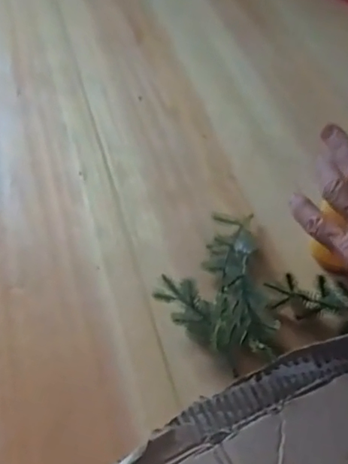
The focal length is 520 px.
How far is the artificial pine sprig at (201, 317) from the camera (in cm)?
41.6
